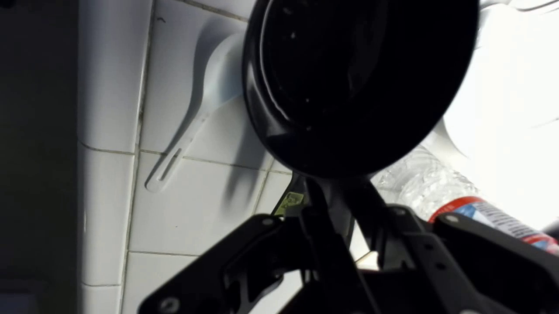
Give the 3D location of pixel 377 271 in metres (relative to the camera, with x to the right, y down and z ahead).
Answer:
(0.029, 0.034, 0.096)

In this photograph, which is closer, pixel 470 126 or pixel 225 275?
pixel 225 275

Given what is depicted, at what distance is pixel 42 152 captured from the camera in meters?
1.07

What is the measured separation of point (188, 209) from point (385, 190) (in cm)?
18.0

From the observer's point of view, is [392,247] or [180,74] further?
[180,74]

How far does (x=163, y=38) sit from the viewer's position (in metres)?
0.20

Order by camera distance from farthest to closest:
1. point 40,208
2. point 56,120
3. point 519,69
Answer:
point 40,208, point 56,120, point 519,69

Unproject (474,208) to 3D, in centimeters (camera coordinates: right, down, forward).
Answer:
(11.2, 2.8, 18.7)

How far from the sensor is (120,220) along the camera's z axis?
0.898 ft

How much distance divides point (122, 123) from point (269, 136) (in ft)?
0.45

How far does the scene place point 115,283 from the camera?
0.31 m

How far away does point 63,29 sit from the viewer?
0.90 meters

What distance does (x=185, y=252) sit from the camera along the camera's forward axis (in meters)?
0.31

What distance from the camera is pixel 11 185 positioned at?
111.5cm

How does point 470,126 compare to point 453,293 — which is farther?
point 470,126

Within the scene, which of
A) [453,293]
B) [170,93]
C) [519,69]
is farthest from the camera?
[519,69]

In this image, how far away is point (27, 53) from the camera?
911 millimetres

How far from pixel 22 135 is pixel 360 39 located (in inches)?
48.65

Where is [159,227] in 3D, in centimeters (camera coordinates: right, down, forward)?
(-10.9, 6.1, 28.7)

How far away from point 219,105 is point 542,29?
0.815 ft

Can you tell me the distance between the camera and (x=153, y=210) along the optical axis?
275mm

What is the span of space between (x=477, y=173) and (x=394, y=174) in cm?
10.8

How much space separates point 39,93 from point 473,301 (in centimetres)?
121.3
